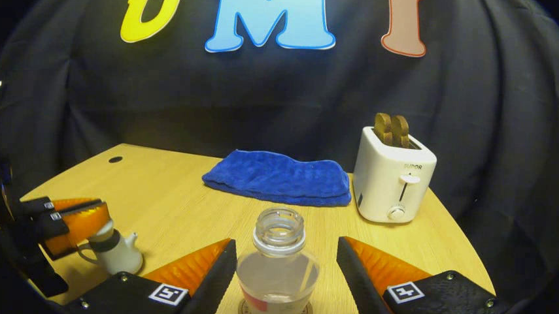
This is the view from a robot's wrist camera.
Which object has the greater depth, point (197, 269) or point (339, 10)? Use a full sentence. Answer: Of the pair point (197, 269) and point (339, 10), the one farther out is point (339, 10).
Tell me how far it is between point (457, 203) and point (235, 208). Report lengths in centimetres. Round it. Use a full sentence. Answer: Measured point to point, point (457, 203) and point (235, 208) are 63 cm apart.
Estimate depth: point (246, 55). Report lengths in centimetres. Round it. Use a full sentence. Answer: The distance from the camera to point (246, 55) comes out to 47 cm.
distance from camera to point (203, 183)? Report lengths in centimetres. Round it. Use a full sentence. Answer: The camera is separated from point (203, 183) by 47 cm.
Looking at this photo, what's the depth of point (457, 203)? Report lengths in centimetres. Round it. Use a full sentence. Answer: The depth at point (457, 203) is 45 cm.
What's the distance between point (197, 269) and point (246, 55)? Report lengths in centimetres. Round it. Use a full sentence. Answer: The 3D distance between point (197, 269) and point (246, 55) comes to 53 cm.
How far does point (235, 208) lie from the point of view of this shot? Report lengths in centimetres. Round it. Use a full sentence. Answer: From where the picture was taken, point (235, 208) is about 39 cm away.
